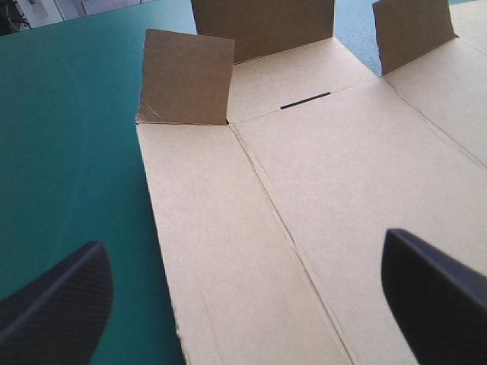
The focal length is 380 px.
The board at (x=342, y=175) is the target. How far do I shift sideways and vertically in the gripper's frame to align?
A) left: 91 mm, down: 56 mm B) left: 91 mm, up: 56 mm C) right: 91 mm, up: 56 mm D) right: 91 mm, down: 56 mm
D)
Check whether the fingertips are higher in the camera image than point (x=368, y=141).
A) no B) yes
A)
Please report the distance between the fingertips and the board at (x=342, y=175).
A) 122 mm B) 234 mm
B)
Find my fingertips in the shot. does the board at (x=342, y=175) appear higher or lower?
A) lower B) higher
B)
